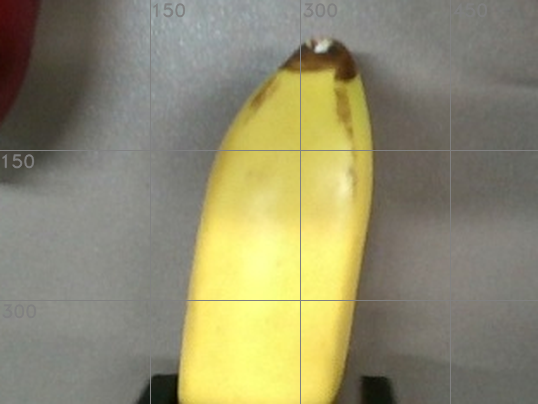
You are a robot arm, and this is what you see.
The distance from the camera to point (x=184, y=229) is 17.1 cm.
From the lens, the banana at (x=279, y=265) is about 13.6 cm away.
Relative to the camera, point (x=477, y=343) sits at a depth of 16.5 cm.
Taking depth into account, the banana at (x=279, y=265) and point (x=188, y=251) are 4.2 cm apart.
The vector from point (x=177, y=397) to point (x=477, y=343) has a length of 7.4 cm.
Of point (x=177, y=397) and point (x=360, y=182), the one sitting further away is point (x=177, y=397).
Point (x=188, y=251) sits 17.2 cm from the camera.
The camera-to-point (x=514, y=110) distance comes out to 15.4 cm.
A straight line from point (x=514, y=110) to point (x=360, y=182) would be 4.7 cm long.
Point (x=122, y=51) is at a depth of 16.4 cm.
